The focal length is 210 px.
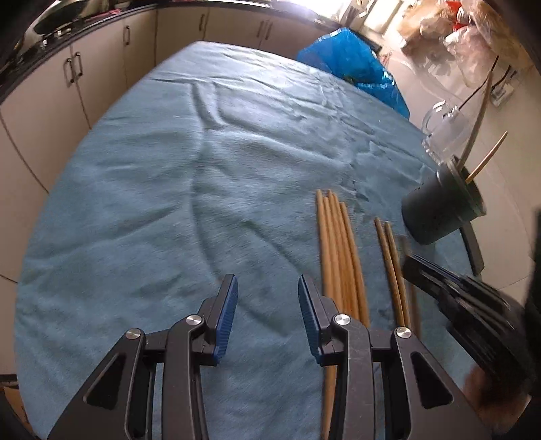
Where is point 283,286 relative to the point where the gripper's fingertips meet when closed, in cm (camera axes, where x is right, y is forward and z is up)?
(1.1, 1.5, -0.8)

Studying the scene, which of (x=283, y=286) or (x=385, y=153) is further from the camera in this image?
(x=385, y=153)

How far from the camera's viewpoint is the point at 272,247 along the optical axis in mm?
156

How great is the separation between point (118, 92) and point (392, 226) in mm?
1361

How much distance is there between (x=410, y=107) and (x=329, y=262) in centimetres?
93.6

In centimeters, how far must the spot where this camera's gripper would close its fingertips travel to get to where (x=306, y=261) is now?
4.2

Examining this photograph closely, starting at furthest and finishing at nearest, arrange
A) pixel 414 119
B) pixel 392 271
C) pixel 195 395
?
pixel 414 119
pixel 392 271
pixel 195 395

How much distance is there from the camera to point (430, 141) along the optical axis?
36.7 cm

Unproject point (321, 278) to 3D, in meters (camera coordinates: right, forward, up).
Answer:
(0.042, 0.158, -0.041)

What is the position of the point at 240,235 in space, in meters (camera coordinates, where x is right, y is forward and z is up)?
(-0.021, 0.153, -0.006)

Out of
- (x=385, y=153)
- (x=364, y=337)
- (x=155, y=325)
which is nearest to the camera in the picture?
(x=364, y=337)

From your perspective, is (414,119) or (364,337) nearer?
(364,337)

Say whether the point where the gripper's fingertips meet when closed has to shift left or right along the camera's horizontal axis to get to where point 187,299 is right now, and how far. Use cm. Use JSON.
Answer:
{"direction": "left", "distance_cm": 5.2}

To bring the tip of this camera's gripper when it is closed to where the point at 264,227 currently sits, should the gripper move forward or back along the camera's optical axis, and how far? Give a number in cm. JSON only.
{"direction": "forward", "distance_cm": 3.0}

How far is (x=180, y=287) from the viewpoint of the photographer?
0.123 m

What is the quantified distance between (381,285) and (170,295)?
18.0cm

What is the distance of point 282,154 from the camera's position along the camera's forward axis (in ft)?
0.664

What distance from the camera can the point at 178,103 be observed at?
0.647 ft

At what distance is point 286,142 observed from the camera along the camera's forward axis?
213mm

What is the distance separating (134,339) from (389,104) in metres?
0.697

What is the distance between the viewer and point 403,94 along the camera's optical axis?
679 millimetres

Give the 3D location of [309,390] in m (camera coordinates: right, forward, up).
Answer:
(0.030, 0.115, -0.119)

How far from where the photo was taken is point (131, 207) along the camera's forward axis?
0.439 feet

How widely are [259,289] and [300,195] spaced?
93mm

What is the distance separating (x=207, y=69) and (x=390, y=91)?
0.503 m

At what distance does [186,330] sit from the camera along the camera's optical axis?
6.8cm

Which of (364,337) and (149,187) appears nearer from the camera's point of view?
(364,337)
